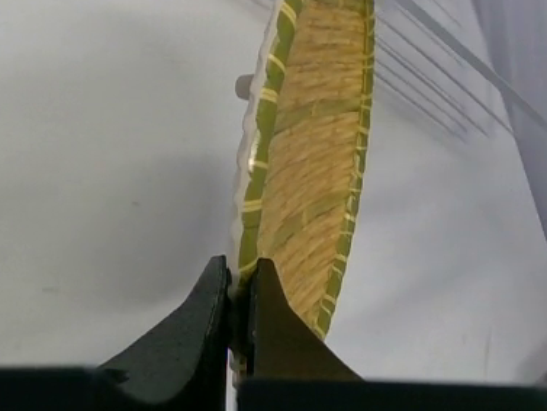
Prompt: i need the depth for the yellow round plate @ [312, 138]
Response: 23.7 cm.

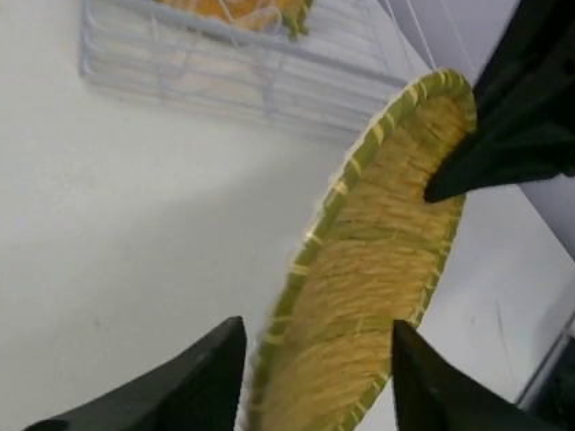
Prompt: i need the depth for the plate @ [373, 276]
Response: 25.2 cm.

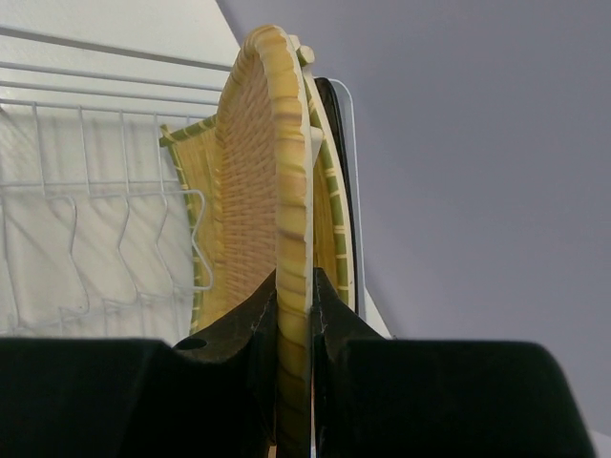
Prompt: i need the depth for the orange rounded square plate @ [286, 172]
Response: 10.1 cm.

